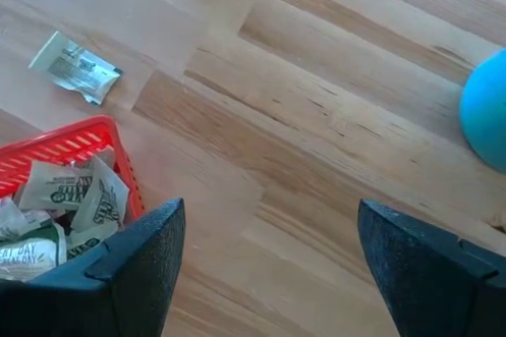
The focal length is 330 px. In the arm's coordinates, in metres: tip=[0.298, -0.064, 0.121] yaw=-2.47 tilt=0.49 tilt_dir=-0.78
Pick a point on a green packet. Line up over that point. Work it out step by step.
Green packet: at (18, 260)
Going straight down, the gripper lands at: (270, 203)
Gap right in the image ≈ -0.149 m
Gap up in the image ≈ -0.033 m
Image right, in the arm's axes = (cos(yaw), sin(yaw)) = (cos(-2.47), sin(-2.47)) = (-0.783, -0.622)
Image up, in the arm's axes = (-sin(yaw), cos(yaw)) = (0.622, -0.783)
Move = gap right × image right + gap up × image up = -0.149 × (-0.783, -0.622) + (-0.033) × (0.622, -0.783) = (0.096, 0.119) m
Goal = tip + move = (0.298, -0.064) + (0.096, 0.119) = (0.394, 0.055) m
Length of the move = √(0.096² + 0.119²) = 0.153 m
Lined up before moving (within 0.02 m)? 0.153 ≥ 0.02, so no
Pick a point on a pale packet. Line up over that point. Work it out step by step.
Pale packet: at (102, 209)
Going straight down, the gripper lands at: (270, 203)
Gap right in the image ≈ -0.108 m
Gap up in the image ≈ -0.005 m
Image right, in the arm's axes = (cos(yaw), sin(yaw)) = (cos(-2.47), sin(-2.47)) = (-0.783, -0.622)
Image up, in the arm's axes = (-sin(yaw), cos(yaw)) = (0.622, -0.783)
Move = gap right × image right + gap up × image up = -0.108 × (-0.783, -0.622) + (-0.005) × (0.622, -0.783) = (0.081, 0.071) m
Goal = tip + move = (0.298, -0.064) + (0.081, 0.071) = (0.379, 0.007) m
Length of the move = √(0.081² + 0.071²) = 0.108 m
Lined up before moving (within 0.02 m)? 0.108 ≥ 0.02, so no
